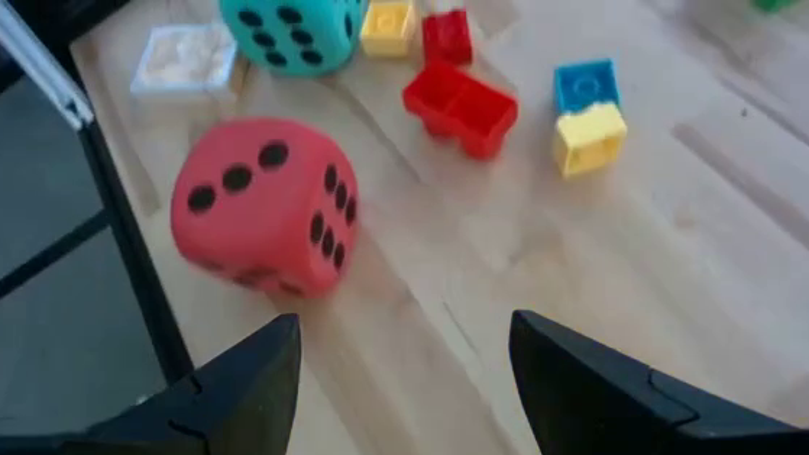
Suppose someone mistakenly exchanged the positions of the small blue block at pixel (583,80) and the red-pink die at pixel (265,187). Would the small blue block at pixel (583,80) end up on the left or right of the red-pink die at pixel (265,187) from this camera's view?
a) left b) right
a
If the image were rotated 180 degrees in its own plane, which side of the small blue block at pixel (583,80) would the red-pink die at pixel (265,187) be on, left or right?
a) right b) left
a
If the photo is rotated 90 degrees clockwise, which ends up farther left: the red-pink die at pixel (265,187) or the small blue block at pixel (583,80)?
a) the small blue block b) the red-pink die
b
